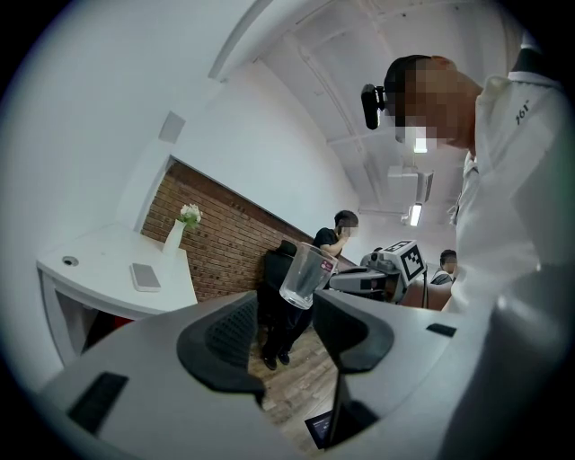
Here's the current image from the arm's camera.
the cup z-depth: 0.2 m
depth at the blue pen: Not in frame
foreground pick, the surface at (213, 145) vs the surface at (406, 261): The surface at (406, 261)
